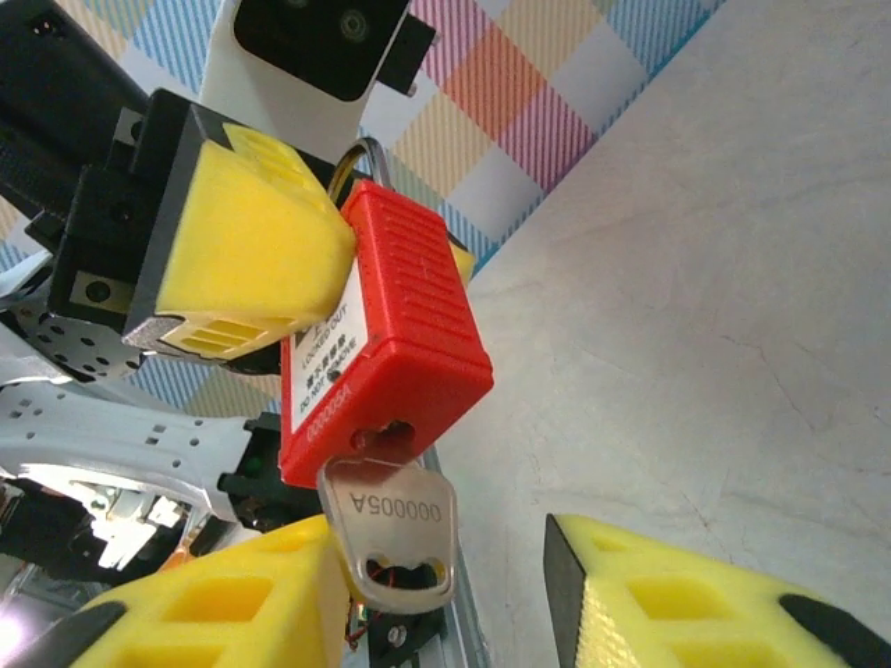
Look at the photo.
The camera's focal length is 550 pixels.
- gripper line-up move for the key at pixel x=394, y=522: 0.8 cm to the left, 1.2 cm up.
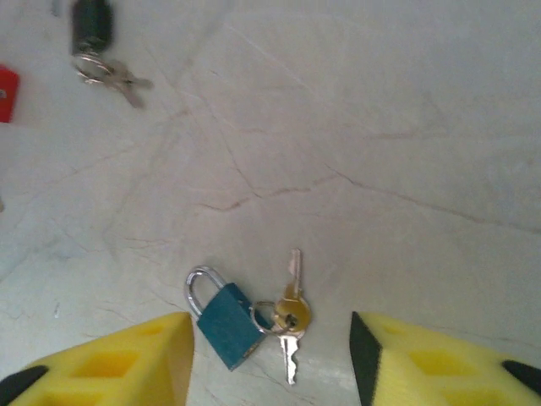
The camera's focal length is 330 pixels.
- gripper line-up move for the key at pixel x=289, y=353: 0.7 cm to the right, 3.4 cm down.
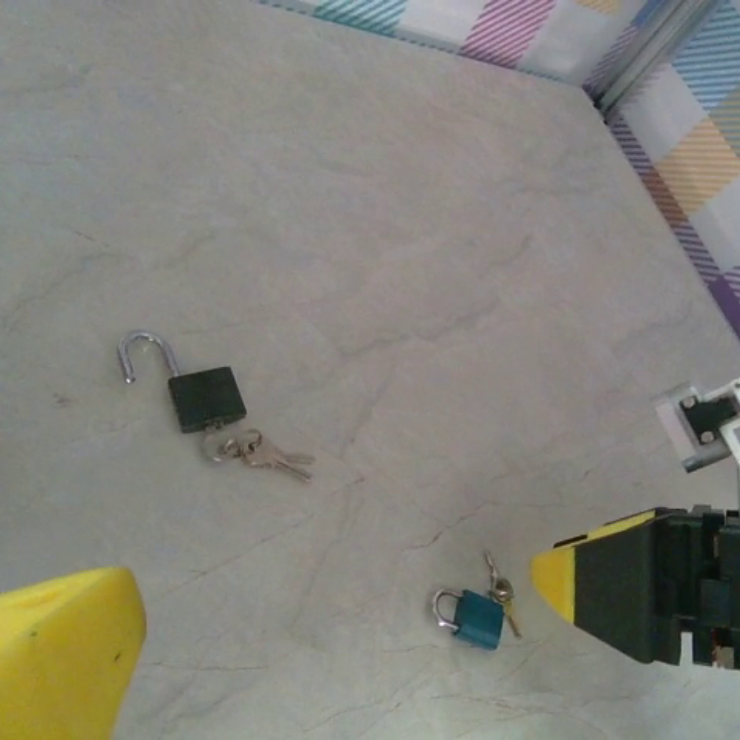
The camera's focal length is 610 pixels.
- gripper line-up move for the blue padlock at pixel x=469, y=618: 1.4 cm to the right, 18.5 cm down.
